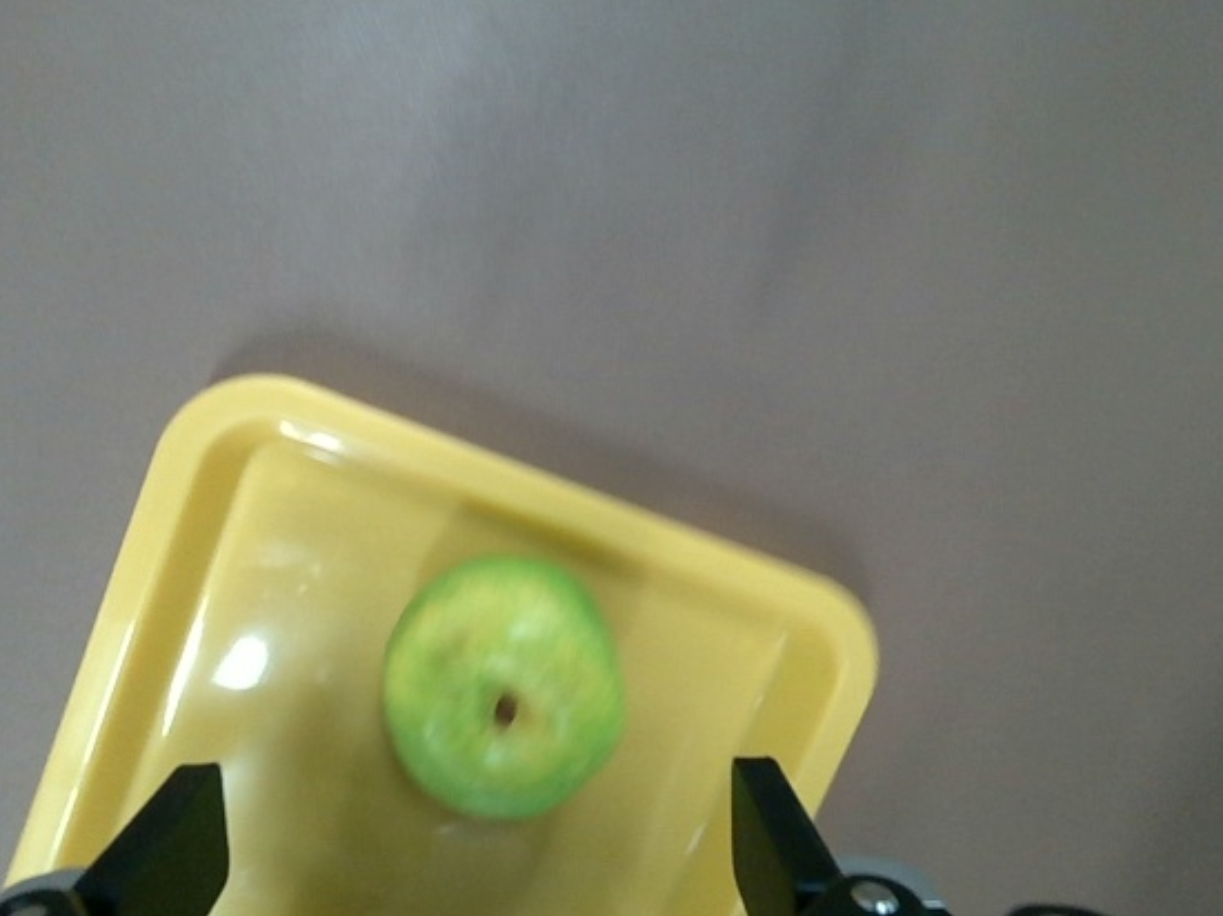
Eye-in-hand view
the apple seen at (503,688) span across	7.4 centimeters
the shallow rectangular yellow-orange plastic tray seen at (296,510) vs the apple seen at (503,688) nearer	The apple
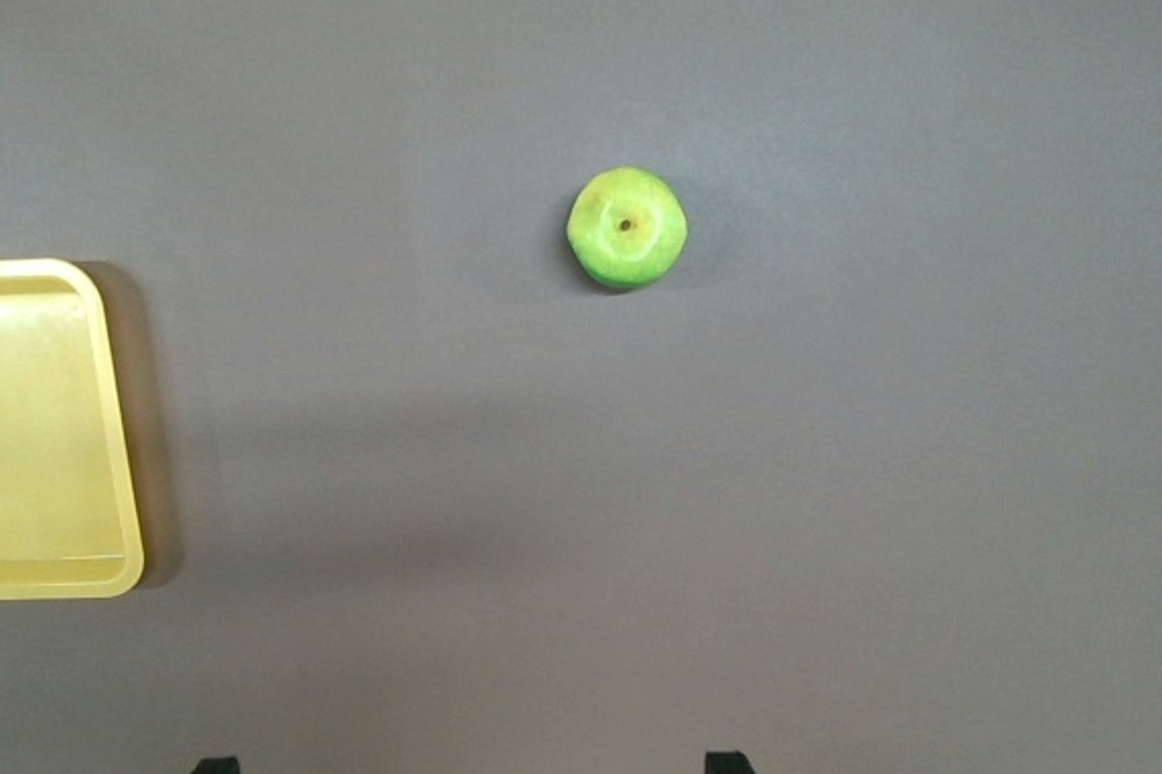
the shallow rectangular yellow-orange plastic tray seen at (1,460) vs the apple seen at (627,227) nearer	The apple
